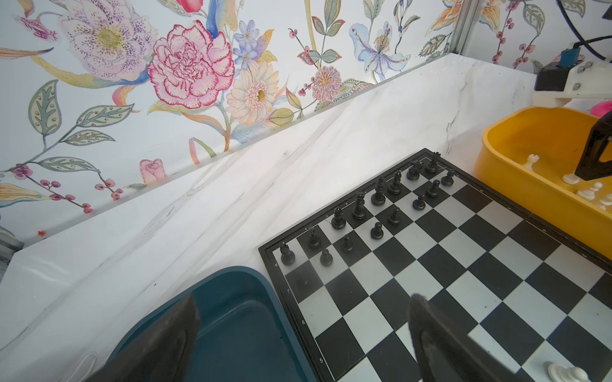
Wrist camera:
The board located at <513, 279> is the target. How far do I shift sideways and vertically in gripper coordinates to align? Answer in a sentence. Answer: It's 8.9 inches to the right and 3.8 inches down in the gripper's frame.
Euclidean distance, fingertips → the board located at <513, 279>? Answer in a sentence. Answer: I estimate 10.4 inches.
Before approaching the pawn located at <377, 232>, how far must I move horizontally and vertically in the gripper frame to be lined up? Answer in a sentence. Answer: The in-plane displacement from the gripper axis to the pawn located at <377, 232> amounts to 3.9 inches to the right and 3.4 inches down.
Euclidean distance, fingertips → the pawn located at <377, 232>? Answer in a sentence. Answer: I estimate 8.1 inches.
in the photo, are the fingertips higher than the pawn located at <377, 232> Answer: No.
